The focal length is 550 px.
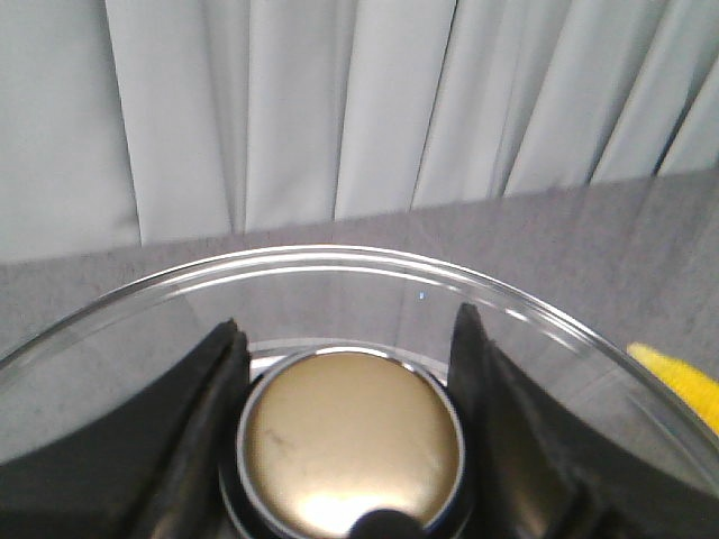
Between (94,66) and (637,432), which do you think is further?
(94,66)

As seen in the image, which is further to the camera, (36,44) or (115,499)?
(36,44)

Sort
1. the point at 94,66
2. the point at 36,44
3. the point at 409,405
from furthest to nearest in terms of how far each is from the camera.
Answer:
the point at 94,66 → the point at 36,44 → the point at 409,405

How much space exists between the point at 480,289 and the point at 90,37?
350mm

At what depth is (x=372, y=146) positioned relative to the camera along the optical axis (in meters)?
0.549

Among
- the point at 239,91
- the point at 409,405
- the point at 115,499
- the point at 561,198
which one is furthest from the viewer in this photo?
the point at 561,198

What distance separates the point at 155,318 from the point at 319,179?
0.380 m

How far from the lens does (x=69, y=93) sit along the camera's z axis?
0.409 m

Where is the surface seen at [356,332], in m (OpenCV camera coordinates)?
(-0.002, 0.035, 0.215)

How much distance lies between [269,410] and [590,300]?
0.485m

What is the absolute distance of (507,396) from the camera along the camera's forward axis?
9.2 centimetres

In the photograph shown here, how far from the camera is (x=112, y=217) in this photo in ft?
1.579

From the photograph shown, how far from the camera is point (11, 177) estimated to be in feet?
1.404

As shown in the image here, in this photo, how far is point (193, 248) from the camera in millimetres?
513

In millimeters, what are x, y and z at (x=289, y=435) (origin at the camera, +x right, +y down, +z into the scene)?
(-12, 32, 94)

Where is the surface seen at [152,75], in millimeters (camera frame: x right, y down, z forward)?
(-157, -127, 419)

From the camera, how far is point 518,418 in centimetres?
8.6

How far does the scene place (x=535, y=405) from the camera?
0.284 feet

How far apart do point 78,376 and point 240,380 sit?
0.299 ft

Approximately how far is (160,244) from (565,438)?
0.486 meters

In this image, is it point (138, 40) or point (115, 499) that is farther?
point (138, 40)

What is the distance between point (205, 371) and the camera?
0.095 meters

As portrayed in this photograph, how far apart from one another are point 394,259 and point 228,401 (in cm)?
11.4
